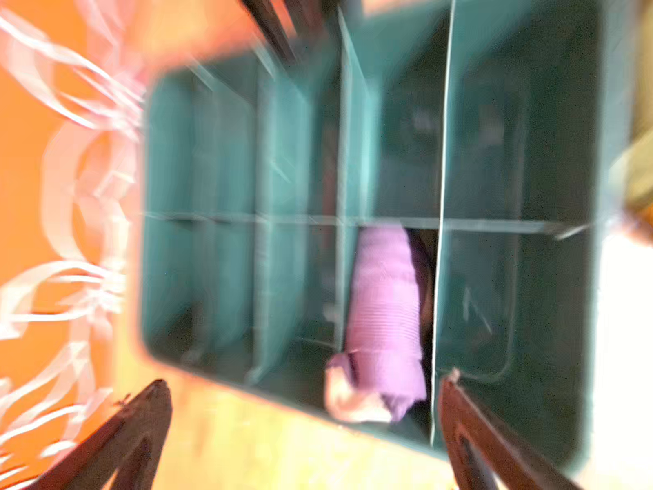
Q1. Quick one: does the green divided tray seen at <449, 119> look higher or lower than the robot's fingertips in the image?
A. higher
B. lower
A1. A

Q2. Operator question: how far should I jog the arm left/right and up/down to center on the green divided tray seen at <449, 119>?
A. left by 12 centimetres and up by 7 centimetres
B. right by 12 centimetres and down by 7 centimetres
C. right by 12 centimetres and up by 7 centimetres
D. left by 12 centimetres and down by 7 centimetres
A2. C

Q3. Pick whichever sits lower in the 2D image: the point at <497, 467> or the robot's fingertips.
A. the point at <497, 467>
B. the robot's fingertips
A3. A

